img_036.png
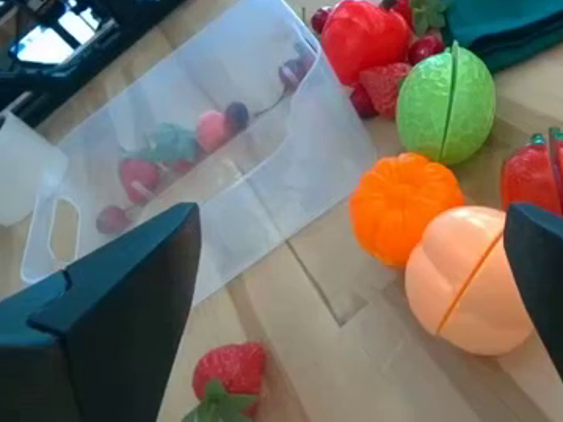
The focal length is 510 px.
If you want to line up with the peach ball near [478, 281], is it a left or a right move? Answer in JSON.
{"result": "right"}
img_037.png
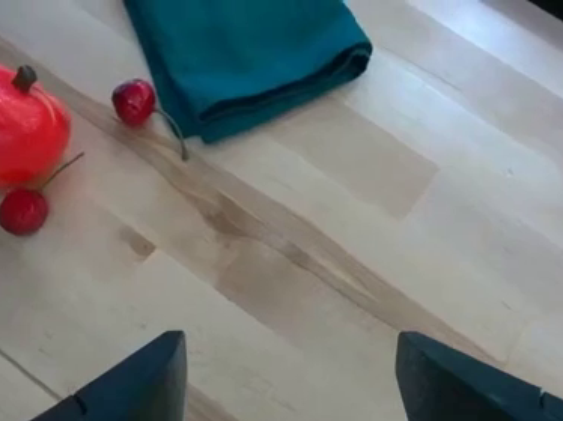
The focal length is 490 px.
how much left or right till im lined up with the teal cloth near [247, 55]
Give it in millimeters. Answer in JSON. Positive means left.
{"left_mm": 17}
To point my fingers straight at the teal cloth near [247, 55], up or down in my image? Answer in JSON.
{"result": "up"}
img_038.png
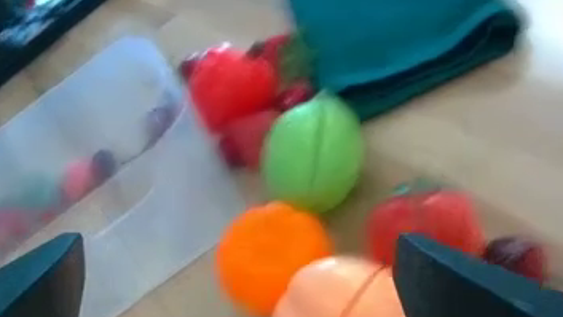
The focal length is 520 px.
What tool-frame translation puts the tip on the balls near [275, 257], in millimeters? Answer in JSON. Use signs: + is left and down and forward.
{"left_mm": -19, "down_mm": 59, "forward_mm": 101}
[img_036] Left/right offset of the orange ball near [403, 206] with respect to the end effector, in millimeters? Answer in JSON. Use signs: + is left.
{"left_mm": -26}
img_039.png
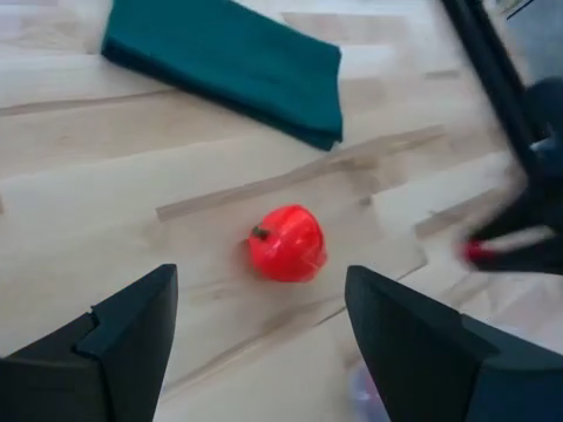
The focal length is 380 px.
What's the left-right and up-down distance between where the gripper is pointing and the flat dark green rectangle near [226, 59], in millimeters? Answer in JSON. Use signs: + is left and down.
{"left_mm": 14, "down_mm": -71}
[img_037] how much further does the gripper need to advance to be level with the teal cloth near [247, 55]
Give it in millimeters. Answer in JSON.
{"result_mm": 204}
